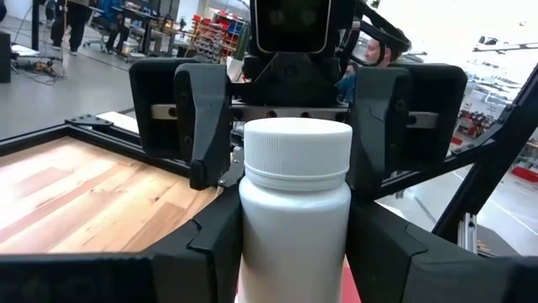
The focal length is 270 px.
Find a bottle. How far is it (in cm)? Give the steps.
Location: (294, 189)
Opposite edges: (243, 209), (348, 212)
Apparent span = √((348 - 243)² + (212 - 209)²) = 105 px
Real span ≈ 3.3 cm
Depth = focal length · real span / apparent span = 270 · 3.3 / 105 = 8.5 cm
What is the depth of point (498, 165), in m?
0.43
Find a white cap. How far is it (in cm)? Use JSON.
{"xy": [298, 147], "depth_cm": 7.6}
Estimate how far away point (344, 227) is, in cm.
8.8
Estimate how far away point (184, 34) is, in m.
4.70
